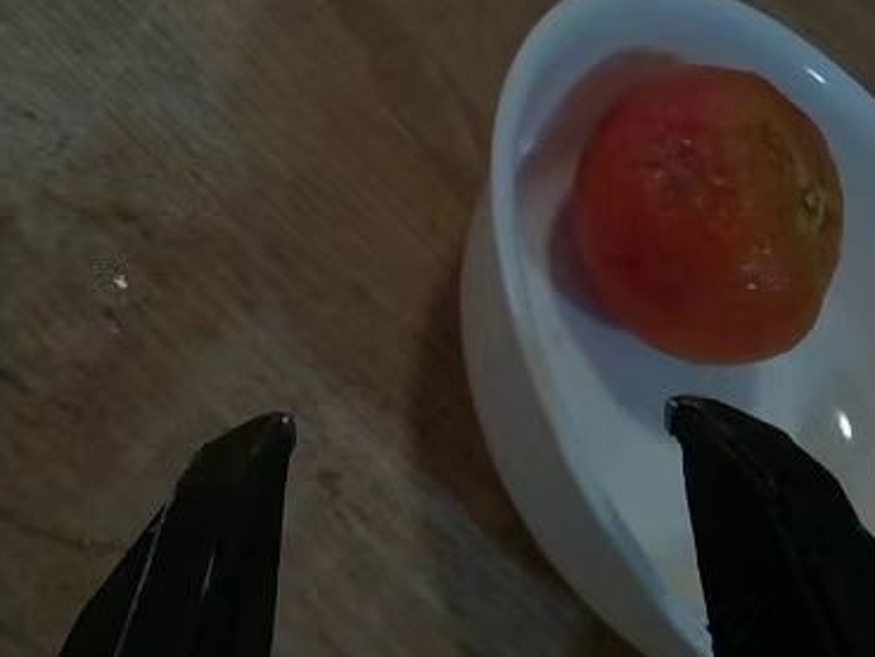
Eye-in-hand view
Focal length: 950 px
Is the fruit @ <707, 188> too wide relative to a 7.9 cm gripper opening? -> No
Centring the fruit @ <707, 188> horizontally in the frame: does it need to travel right or left? -> Left
